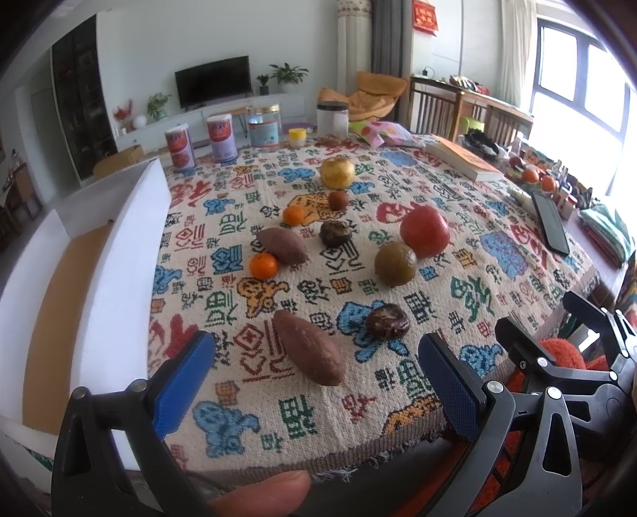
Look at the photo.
The dark wrinkled fruit located at x=387, y=321: more than 30 cm from the lens or not? Return a boolean.
=> false
Report the depth value at the patterned tablecloth located at x=498, y=255. In centimeters, please. Just the number.
=> 31.1
Which of the two, the white box located at x=131, y=255 or the book located at x=464, y=159, is further from the camera?
=> book
What is the depth value of the red apple located at x=424, y=232? In centimeters, please. Just the number.
=> 27.3
Does the green-brown round fruit located at x=395, y=263 or the yellow pear located at x=337, y=172 sit farther from the camera?
=> yellow pear
Given the point at x=176, y=401 and the point at x=401, y=111, return the one farther from the camera.
=> point at x=401, y=111
What is the distance between the camera and the point at x=321, y=459? In centimeters, please. Just the number.
=> 15.5
